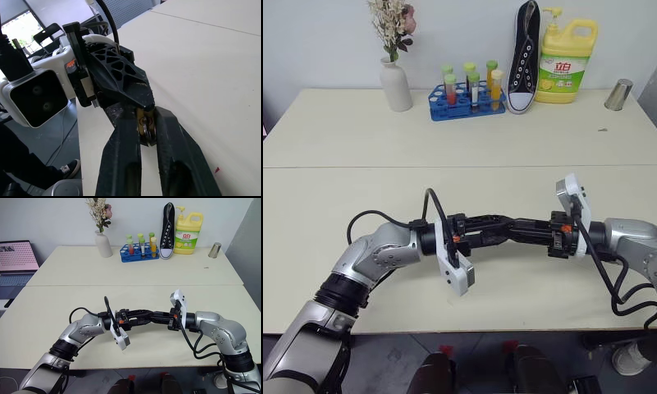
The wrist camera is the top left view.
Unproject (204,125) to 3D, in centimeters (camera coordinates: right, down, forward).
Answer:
(9.8, 3.5, 20.8)

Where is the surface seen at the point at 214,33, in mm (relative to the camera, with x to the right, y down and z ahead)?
(183, -138, 342)

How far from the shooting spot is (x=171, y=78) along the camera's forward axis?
0.984 ft

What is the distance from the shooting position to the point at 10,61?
11.5 cm

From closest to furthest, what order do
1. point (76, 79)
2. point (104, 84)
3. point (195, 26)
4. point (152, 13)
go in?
point (104, 84) → point (76, 79) → point (195, 26) → point (152, 13)

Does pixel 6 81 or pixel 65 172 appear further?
pixel 65 172

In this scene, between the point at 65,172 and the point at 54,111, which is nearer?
the point at 54,111

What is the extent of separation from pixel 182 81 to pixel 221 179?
16.4 centimetres

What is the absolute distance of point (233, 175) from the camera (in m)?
0.158

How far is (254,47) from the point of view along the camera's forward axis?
0.861 ft

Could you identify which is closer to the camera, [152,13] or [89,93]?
[89,93]

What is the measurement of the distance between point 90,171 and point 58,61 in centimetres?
17.3

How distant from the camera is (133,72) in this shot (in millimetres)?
97

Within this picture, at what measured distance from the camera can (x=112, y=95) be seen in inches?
3.62

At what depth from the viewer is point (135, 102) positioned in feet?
0.259

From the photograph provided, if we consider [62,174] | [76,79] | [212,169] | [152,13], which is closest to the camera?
[76,79]

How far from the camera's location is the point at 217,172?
0.546 feet

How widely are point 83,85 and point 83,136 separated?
7.38 inches

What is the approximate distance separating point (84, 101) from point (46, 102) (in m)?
0.031

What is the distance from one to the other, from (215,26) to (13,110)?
0.411 metres

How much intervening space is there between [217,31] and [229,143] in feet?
0.863

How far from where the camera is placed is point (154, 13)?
60.2 cm

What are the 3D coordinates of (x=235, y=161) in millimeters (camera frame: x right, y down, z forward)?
(111, 66, 166)
